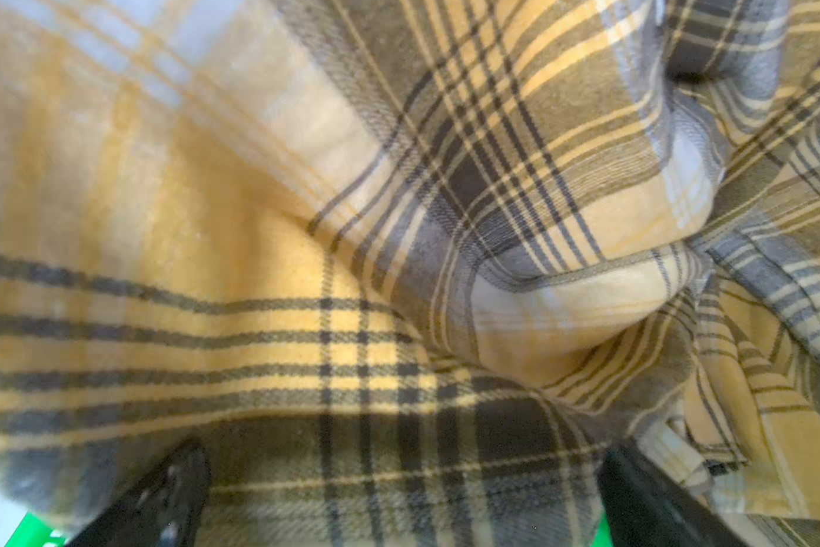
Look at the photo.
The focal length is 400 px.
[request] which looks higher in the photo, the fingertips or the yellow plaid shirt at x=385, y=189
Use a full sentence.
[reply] The yellow plaid shirt at x=385, y=189 is higher in the photo.
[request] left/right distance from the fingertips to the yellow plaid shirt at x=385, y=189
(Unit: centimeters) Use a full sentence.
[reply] For the fingers to line up with the yellow plaid shirt at x=385, y=189, the hand should shift 0.6 cm left.
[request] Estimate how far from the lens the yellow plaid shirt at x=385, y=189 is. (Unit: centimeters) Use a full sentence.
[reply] The distance between the lens and the yellow plaid shirt at x=385, y=189 is 14.1 cm.
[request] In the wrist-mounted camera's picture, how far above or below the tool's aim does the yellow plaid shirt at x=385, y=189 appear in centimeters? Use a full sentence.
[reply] The up/down offset of the yellow plaid shirt at x=385, y=189 from the tool axis, in the end effector's frame, is 3.8 cm up.
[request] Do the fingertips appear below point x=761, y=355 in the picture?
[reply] Yes.
